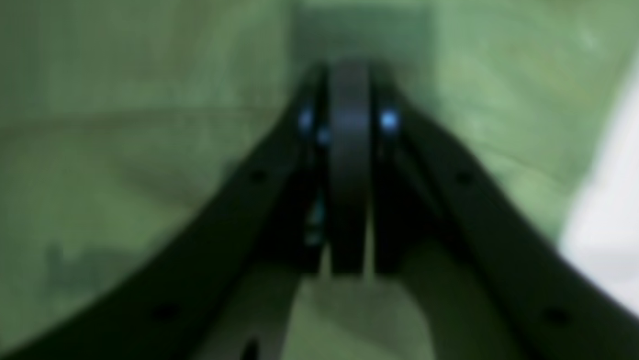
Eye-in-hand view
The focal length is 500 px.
- What's the depth to point x=114, y=309 in cm? A rough figure will do. Say it as you would aloud.
- Six centimetres
- need distance point x=537, y=8 to point x=40, y=214
Give it in cm. A rough figure will do. Say it as you would aloud.
- Sixteen centimetres
- What's the z-distance of point x=68, y=5 from the camera in cm? A rough figure will do. Say it as you would aloud.
- Thirteen centimetres
- Range to point x=537, y=8 in cm? A rough figure will do. Say it as you would aloud.
- Thirteen centimetres
- From where the camera sits, does point x=31, y=27 lie nearer than point x=502, y=209? (yes/no)
- No
- Can you tell if point x=98, y=27 is closer to the camera than point x=40, y=214? (yes/no)
- Yes
